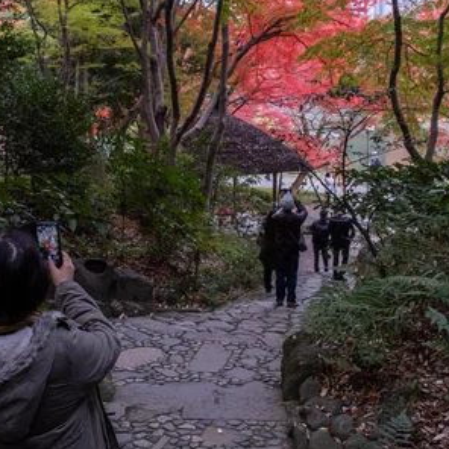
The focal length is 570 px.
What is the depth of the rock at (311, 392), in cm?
446.5
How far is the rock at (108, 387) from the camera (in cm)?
487.9
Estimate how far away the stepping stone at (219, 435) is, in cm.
412.1
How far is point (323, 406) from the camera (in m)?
4.088
